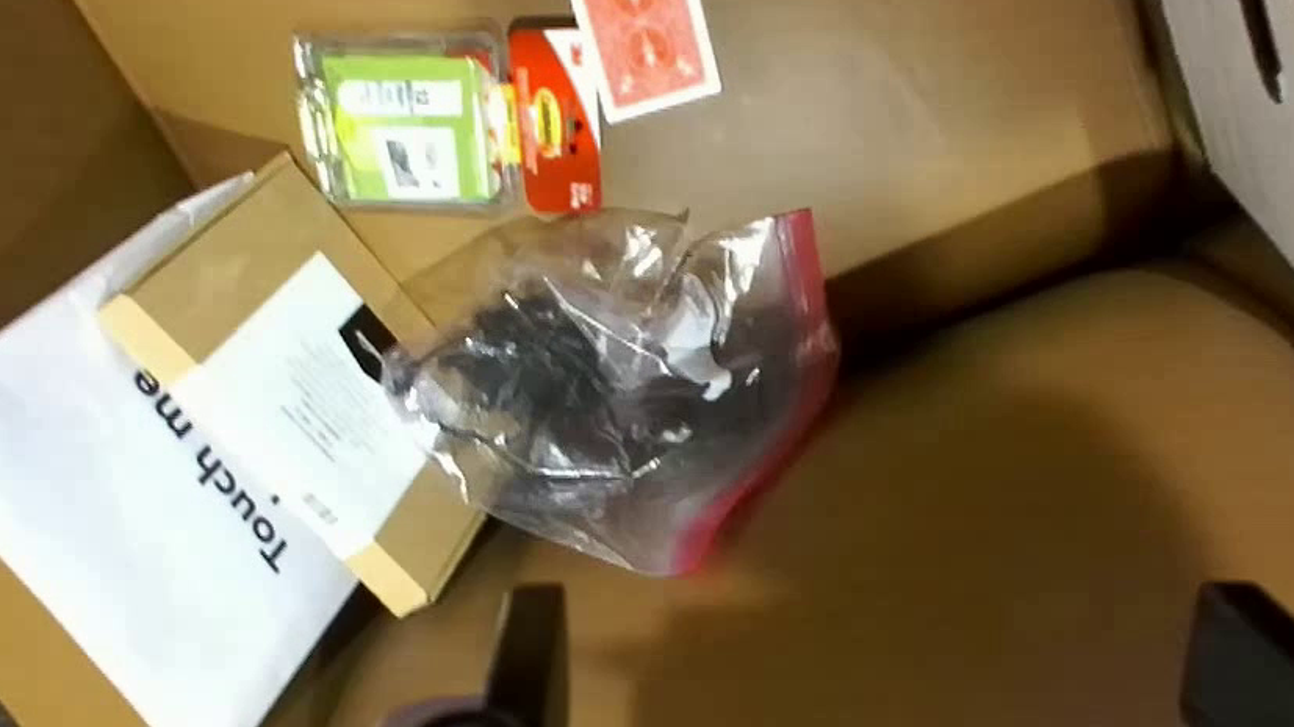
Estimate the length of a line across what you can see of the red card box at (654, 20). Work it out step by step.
True span: about 6.7 cm
Edges: (583, 41), (702, 7)
Apparent span = sqrt((702 - 583)^2 + (41 - 7)^2) = 124 px
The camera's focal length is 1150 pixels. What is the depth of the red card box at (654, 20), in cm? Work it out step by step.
Distance = focal length * true span / apparent span = 1150 * 6.7 / 124 = 62.1 cm
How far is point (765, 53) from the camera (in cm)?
65.1
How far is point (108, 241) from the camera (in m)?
0.656
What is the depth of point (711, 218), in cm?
69.1
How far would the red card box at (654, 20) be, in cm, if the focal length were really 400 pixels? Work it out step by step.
Distance = focal length * true span / apparent span = 400 * 6.7 / 124 = 21.6 cm
